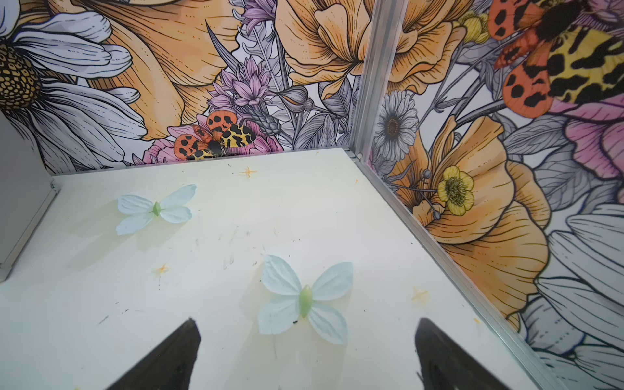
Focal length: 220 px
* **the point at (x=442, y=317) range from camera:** 22.6cm
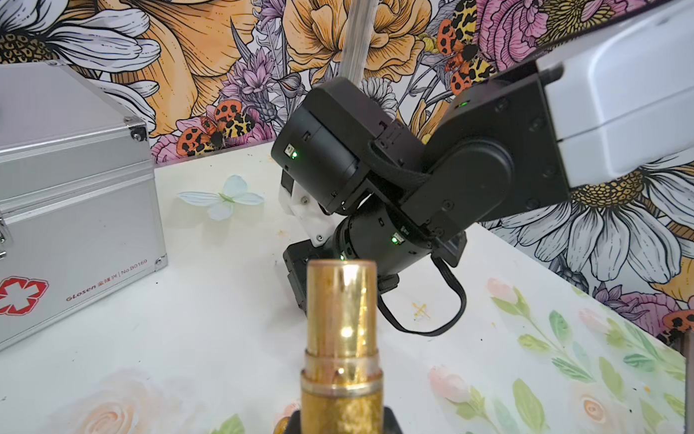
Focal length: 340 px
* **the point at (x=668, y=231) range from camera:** 48.9cm
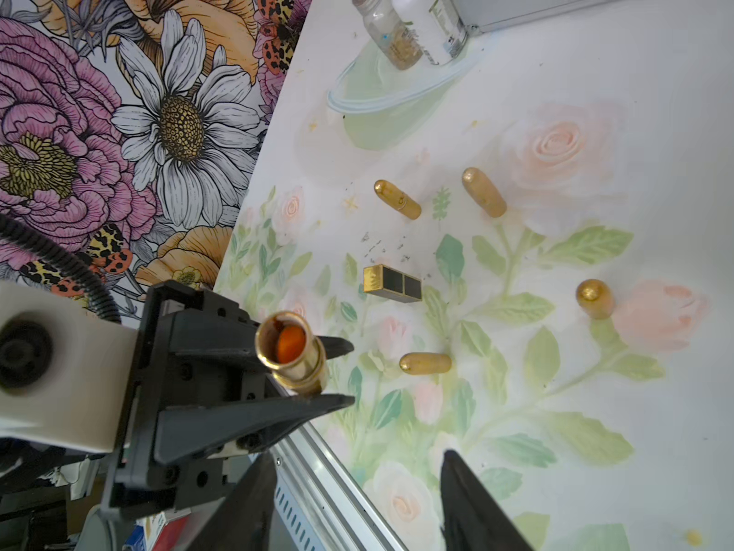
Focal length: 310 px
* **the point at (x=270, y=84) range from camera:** 66.5cm
